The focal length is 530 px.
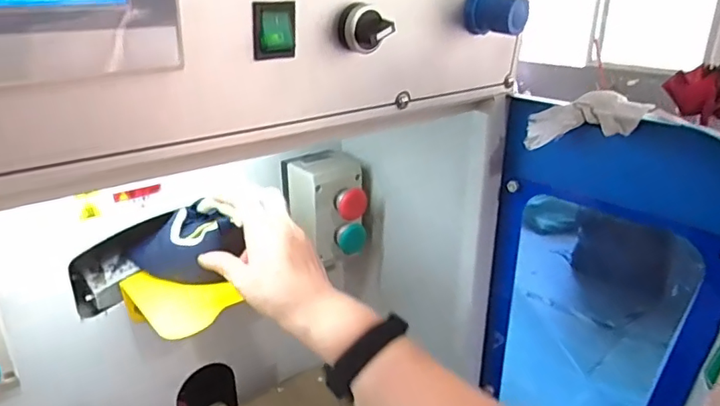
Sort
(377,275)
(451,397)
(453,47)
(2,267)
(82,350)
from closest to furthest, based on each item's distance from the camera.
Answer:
(451,397) < (453,47) < (2,267) < (82,350) < (377,275)

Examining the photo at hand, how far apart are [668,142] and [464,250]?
0.212 m

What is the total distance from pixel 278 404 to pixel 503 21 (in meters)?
0.502

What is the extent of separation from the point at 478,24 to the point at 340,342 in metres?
0.266

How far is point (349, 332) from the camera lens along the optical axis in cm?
42.0

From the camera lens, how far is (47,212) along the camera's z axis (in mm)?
492

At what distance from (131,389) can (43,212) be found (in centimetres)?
22.5

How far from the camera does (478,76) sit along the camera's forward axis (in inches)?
16.91

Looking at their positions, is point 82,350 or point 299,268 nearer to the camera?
point 299,268

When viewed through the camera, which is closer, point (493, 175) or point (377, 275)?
point (493, 175)

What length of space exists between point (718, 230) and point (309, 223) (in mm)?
402

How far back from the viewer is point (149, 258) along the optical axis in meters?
0.544

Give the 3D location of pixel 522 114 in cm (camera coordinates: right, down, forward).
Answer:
(14.9, -8.1, 48.3)

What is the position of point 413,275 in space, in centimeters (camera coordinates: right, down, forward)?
(6.1, 8.2, 60.0)

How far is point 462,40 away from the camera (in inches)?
16.37

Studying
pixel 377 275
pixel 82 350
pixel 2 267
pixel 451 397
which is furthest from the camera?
pixel 377 275

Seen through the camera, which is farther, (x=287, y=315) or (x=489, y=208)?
(x=489, y=208)

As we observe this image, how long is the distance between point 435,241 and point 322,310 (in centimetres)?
18.8

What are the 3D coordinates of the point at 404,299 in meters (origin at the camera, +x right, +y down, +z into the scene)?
(0.052, 0.112, 0.614)

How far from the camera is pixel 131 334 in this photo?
0.574 meters

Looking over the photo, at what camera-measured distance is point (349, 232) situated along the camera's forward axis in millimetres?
636

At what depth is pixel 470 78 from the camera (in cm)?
42.0

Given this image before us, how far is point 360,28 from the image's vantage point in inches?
12.44
